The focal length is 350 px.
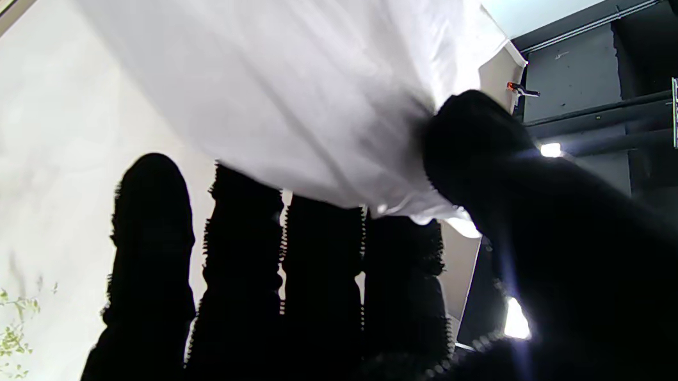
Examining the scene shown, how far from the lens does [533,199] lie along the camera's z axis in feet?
0.21

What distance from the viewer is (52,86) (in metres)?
0.49

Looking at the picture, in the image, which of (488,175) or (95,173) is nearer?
(488,175)

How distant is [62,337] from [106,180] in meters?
0.24

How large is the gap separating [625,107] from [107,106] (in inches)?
108.87

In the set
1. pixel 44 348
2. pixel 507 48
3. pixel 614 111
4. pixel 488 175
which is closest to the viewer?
pixel 488 175

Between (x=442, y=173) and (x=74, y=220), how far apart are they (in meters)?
0.60

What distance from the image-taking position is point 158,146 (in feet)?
1.91

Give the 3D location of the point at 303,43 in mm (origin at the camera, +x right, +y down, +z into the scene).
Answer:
(-9, -37, 87)

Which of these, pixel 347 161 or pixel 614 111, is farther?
pixel 614 111

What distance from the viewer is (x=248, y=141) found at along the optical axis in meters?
0.09

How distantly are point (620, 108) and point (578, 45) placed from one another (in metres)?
0.60

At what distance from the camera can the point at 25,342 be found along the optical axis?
0.47 metres

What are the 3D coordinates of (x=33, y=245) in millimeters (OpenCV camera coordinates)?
(-442, 80, 476)

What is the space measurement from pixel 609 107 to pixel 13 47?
2.85 meters

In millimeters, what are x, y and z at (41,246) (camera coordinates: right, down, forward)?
(-436, 82, 482)

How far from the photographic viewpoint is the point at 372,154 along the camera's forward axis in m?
0.10

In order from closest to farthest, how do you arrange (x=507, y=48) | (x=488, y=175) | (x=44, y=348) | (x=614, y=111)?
(x=488, y=175)
(x=44, y=348)
(x=507, y=48)
(x=614, y=111)

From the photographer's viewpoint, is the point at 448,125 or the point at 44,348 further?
the point at 44,348

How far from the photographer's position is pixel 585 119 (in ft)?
7.72

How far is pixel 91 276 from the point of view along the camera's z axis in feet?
1.70

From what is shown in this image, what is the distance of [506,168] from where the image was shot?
70 millimetres

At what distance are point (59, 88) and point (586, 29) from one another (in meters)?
3.10
